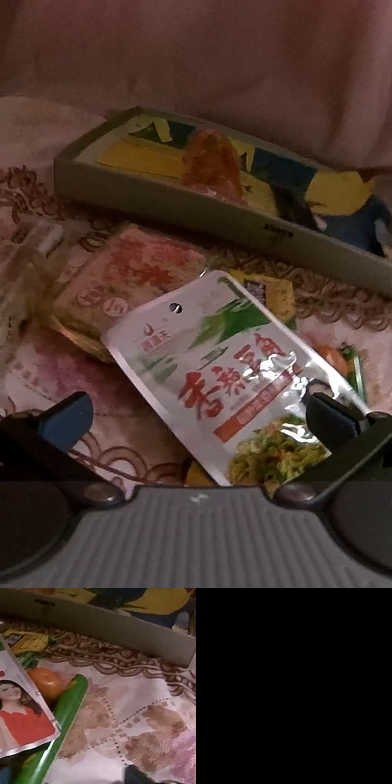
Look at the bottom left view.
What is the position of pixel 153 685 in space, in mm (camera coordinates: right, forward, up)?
(50, 233, 1)

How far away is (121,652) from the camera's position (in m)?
0.27

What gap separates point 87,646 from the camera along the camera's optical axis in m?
0.27

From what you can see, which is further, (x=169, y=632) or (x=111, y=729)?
(x=169, y=632)

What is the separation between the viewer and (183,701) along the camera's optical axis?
0.24 meters

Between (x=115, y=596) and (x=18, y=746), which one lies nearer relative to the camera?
(x=18, y=746)

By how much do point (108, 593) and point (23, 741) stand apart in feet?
1.18

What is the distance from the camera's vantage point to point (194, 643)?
25.1cm

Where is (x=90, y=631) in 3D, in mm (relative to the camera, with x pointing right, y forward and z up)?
(-7, 274, 57)

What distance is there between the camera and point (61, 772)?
163 millimetres

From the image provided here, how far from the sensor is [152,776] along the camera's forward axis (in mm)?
165

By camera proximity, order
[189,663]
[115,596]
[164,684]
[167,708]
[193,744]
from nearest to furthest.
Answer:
[193,744] < [167,708] < [164,684] < [189,663] < [115,596]

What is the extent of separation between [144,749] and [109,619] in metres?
0.14

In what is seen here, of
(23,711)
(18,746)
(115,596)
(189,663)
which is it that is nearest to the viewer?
(18,746)

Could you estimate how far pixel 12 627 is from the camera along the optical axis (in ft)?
0.93

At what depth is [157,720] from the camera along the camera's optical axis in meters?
0.20

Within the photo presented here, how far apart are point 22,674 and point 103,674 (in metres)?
0.08

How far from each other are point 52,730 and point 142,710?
8.4 cm

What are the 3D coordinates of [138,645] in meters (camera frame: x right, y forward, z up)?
(0.042, 0.268, 0.042)

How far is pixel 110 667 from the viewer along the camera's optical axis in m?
0.25

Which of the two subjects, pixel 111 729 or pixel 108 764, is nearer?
pixel 108 764

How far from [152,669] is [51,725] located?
12.5 centimetres
